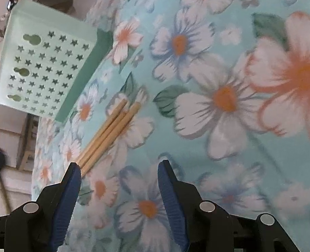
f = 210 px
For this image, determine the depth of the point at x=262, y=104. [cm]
10.0cm

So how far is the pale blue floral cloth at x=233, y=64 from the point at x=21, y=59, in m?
0.257m

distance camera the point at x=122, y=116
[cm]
18.0cm

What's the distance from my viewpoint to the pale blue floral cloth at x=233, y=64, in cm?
11.8cm

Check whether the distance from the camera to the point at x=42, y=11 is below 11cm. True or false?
false

